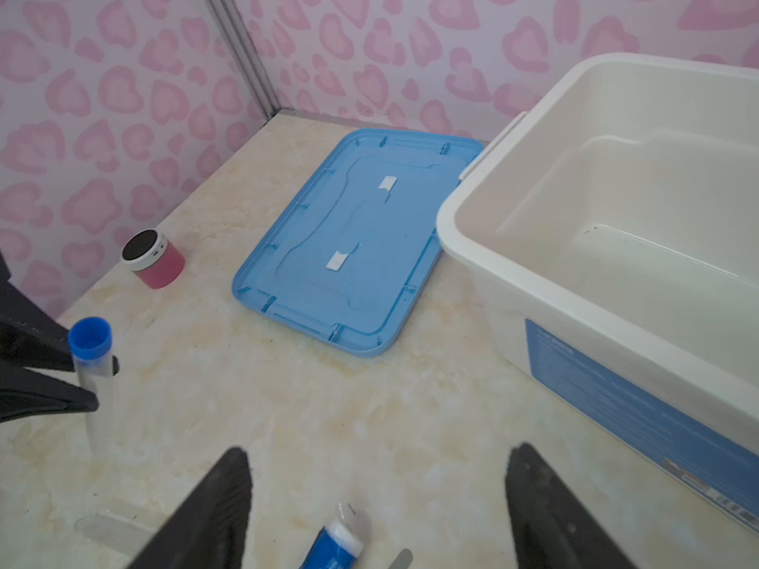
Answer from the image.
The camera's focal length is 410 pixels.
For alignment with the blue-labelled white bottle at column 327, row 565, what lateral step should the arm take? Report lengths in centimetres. Left 3.2 cm.
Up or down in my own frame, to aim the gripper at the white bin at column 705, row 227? Down.
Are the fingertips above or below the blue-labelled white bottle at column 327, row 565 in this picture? Above.
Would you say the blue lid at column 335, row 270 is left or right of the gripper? Left.
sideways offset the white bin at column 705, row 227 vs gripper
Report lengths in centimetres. Right 29.8 cm.
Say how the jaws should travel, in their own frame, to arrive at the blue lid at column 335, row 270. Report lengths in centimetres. Left 4.3 cm, then down 18.0 cm, then forward 37.5 cm.
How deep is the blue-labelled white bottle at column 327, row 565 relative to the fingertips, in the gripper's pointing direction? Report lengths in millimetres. About 103 mm.
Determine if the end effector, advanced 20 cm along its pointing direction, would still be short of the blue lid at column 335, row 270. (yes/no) Yes.
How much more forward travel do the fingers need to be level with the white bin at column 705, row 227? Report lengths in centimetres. About 26.4 cm.
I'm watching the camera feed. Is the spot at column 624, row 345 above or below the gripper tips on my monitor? Above.
